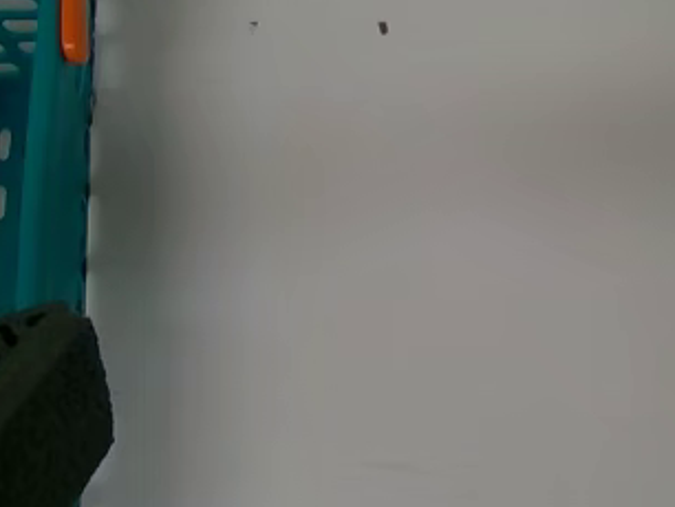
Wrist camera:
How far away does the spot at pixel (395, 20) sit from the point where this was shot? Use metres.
~0.395 metres
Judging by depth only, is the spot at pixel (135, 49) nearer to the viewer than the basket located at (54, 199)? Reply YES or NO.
NO
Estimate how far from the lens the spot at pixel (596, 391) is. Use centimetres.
~33.7 centimetres
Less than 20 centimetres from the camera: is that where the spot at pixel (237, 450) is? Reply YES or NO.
NO
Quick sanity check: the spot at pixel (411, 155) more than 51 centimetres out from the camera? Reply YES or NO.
NO
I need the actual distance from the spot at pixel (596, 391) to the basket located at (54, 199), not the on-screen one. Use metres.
~0.217 metres
